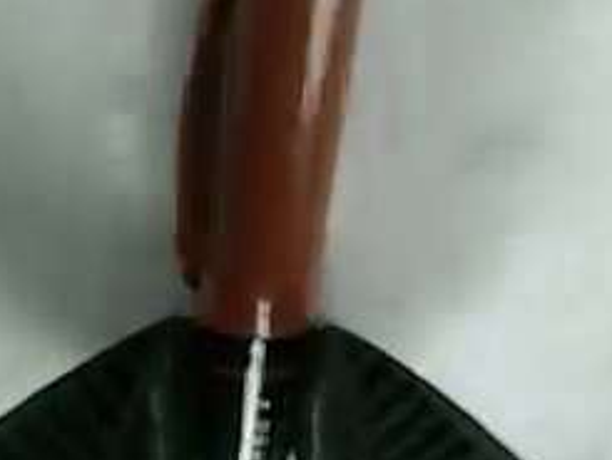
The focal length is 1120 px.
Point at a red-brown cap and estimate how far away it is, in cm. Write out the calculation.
Position in the image: (279, 26)
Edges: (186, 99), (341, 122)
Apparent span = sqrt((341 - 186)^2 + (122 - 99)^2) = 157 px
True span: about 1.6 cm
Distance = focal length * true span / apparent span = 1120 * 1.6 / 157 = 11.4 cm
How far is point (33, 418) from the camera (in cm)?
10.9
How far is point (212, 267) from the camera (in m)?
0.12
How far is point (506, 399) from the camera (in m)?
0.13
